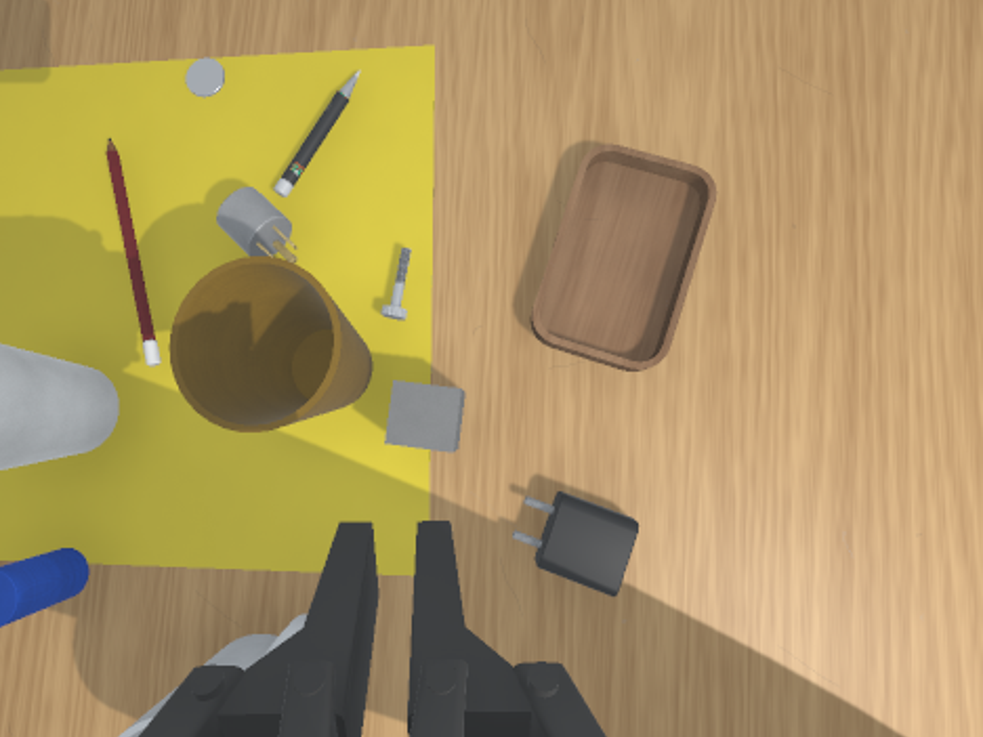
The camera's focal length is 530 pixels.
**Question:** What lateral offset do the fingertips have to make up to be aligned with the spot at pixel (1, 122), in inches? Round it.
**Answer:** left by 11 inches

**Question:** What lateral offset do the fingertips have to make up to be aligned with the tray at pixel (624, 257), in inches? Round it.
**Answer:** right by 4 inches

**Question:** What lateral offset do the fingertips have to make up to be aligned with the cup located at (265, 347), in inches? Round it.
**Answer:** left by 3 inches

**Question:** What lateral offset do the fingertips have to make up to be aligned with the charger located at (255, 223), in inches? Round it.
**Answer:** left by 4 inches

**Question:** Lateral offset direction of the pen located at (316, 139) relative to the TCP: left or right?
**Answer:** left

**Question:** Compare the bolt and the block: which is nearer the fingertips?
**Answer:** the block

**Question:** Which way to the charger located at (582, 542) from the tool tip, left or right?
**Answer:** right

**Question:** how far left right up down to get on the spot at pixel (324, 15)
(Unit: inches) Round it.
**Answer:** left by 2 inches and up by 5 inches

